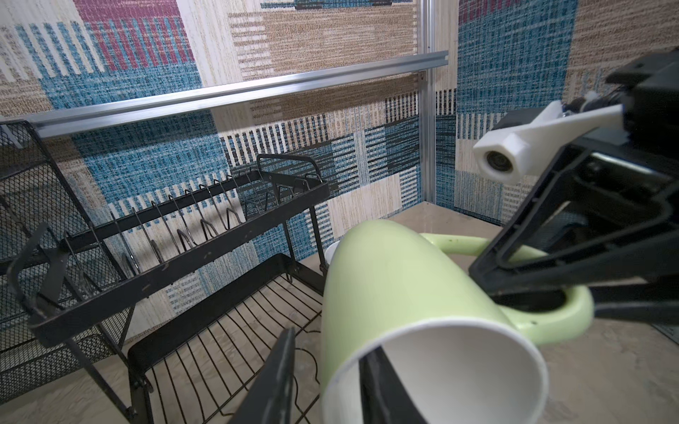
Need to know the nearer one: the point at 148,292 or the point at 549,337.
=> the point at 549,337
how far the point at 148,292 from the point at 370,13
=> 65.2 centimetres
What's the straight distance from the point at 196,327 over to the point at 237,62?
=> 46.4 centimetres
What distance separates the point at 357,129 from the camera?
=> 62.9 centimetres
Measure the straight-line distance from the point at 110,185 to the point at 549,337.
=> 57.5 centimetres
